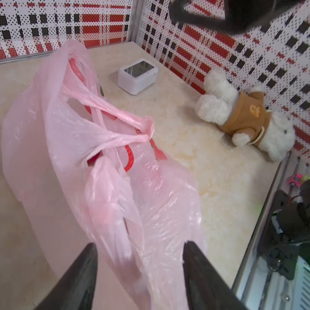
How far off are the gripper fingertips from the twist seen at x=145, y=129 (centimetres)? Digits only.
15.5
